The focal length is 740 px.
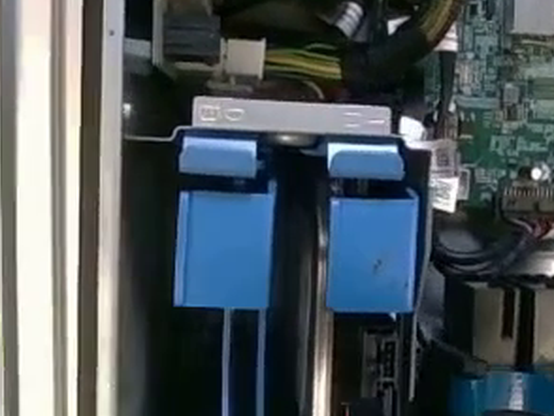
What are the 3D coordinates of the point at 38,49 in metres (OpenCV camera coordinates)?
(-0.101, -0.068, 0.324)

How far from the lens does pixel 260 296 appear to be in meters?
0.170

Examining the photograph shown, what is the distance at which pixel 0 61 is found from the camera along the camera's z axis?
12.74 inches

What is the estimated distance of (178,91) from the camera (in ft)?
0.657

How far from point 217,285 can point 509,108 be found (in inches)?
7.31

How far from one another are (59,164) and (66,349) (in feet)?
0.269

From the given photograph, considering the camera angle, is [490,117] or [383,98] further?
[490,117]

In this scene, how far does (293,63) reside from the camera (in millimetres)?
229

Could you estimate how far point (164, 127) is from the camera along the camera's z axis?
191mm

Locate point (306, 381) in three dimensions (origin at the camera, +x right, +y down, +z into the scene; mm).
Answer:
(8, 44, 191)

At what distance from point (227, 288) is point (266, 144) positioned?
0.035 m

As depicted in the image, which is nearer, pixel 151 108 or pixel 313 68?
pixel 151 108

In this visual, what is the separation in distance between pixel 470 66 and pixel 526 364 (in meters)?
0.129

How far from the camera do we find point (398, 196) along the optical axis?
0.174 meters

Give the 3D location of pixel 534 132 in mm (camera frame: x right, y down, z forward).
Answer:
(110, -32, 308)

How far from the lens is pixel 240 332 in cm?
20.4

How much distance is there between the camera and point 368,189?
174mm

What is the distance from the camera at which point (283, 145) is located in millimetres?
190

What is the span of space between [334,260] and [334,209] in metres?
0.012

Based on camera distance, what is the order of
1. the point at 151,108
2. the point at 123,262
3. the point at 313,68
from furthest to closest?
the point at 313,68 > the point at 151,108 > the point at 123,262

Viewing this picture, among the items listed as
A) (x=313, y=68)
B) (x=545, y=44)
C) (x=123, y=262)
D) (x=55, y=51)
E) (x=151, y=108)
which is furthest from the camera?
(x=55, y=51)

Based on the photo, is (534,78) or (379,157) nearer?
(379,157)
